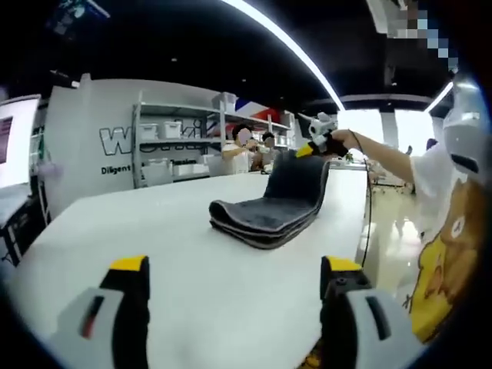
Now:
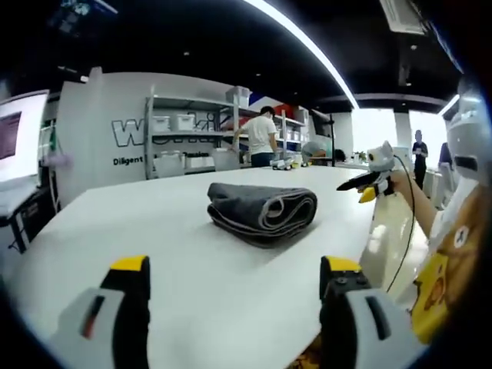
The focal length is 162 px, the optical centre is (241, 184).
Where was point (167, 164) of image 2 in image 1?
[155, 172]
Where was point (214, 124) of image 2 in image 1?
[200, 130]
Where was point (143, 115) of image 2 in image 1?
[130, 123]
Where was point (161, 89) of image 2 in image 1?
[148, 96]
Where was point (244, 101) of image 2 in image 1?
[230, 106]
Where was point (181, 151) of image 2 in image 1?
[168, 158]
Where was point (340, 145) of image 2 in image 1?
hidden
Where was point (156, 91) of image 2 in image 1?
[143, 98]
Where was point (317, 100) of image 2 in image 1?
[303, 103]
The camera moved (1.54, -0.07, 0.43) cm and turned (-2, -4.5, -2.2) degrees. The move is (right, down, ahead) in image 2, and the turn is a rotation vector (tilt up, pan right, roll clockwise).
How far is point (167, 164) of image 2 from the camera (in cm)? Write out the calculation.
Match in image 1: (155, 172)
Lens distortion: too large to triangulate
Estimated depth: about 159.1 cm
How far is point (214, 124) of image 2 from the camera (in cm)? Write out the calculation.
Match in image 1: (200, 130)
Lens distortion: small
With the camera's turn undone = (200, 130) rotated by (2, 4.5, 2.2) degrees = (215, 123)
Shift in x = 215 - 214 = 1 px, too small to triangulate
Estimated depth: about 316.4 cm
